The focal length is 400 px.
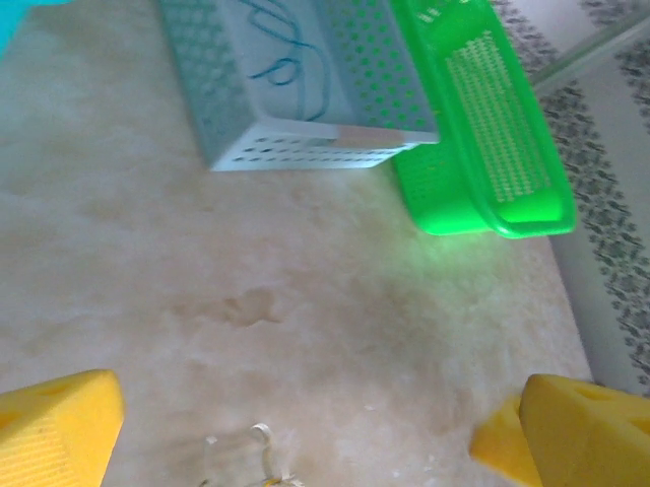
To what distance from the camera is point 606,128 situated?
701 mm

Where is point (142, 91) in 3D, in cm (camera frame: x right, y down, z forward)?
(-12.5, -11.1, 28.2)

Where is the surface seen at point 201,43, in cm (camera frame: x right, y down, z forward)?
(-7.8, -13.7, 26.6)

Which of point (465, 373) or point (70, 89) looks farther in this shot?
point (465, 373)

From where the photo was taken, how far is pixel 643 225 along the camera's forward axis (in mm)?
647

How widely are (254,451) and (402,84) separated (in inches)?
13.29

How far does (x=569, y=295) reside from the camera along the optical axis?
717mm

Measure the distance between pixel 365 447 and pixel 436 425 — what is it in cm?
9.1

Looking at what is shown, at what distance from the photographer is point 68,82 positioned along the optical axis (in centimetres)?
25.1

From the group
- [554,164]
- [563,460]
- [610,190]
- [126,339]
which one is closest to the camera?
[563,460]

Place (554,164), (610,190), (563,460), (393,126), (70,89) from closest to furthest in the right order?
(563,460) → (70,89) → (393,126) → (554,164) → (610,190)

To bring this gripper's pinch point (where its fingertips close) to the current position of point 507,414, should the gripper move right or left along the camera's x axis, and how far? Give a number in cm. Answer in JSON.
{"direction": "right", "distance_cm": 8.8}

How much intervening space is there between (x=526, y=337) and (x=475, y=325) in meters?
0.118

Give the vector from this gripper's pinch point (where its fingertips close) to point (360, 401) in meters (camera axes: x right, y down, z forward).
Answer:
(0.032, 0.088, 0.222)

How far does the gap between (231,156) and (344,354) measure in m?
0.175

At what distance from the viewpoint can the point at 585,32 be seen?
2.287 ft

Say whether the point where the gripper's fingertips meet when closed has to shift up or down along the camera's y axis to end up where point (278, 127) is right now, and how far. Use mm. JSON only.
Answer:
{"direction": "up", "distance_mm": 105}

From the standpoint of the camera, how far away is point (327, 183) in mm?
373

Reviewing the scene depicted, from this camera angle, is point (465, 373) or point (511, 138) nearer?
point (465, 373)

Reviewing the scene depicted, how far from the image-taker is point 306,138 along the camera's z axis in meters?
0.279

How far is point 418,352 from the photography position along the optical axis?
0.377 m

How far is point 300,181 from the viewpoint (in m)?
0.352

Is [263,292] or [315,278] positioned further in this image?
[315,278]

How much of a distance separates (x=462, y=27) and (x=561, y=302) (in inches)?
17.58

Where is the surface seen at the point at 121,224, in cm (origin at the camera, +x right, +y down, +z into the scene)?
(-12.1, -1.4, 24.4)

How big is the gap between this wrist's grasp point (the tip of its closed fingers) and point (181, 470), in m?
0.174

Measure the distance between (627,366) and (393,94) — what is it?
1.976 ft
